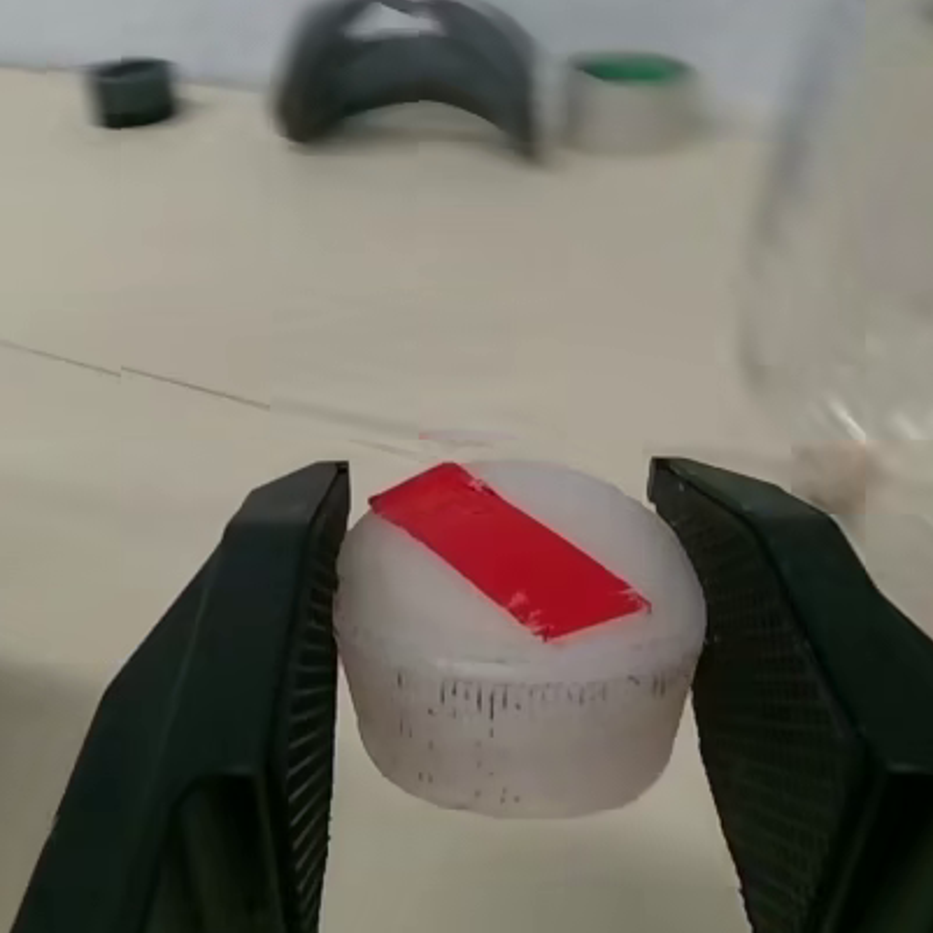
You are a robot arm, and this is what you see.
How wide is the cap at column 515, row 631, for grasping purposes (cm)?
That'd be about 3.1 cm.
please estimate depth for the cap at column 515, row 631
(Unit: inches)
The camera is 2.9 in from the cap at column 515, row 631.
